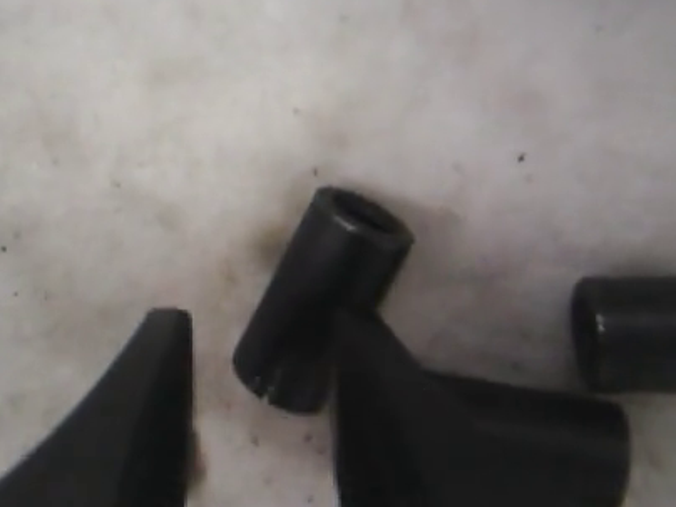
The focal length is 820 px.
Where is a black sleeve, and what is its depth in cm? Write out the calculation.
Pixel: (323, 298)
Edges: (266, 399), (374, 201)
Size in the image = sqrt((374 - 266)^2 + (399 - 201)^2) = 226 px
Actual size: about 3.7 cm
Distance from the camera = focal length * actual size / size in the image = 820 * 3.7 / 226 = 13.4 cm
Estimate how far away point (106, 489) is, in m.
0.072
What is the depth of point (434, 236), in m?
0.138
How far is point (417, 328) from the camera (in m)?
0.142
